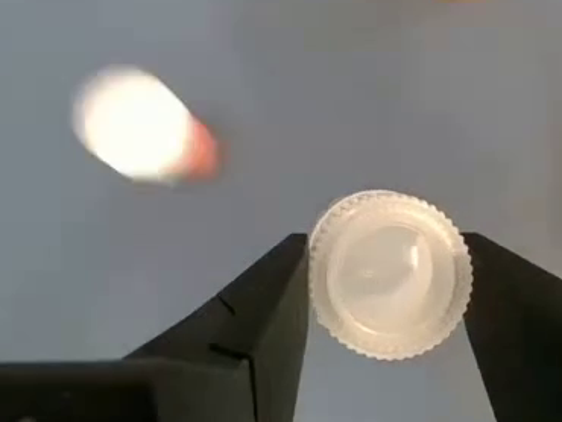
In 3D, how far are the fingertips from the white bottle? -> Measured from the fingertips, the white bottle is 0.013 m away.
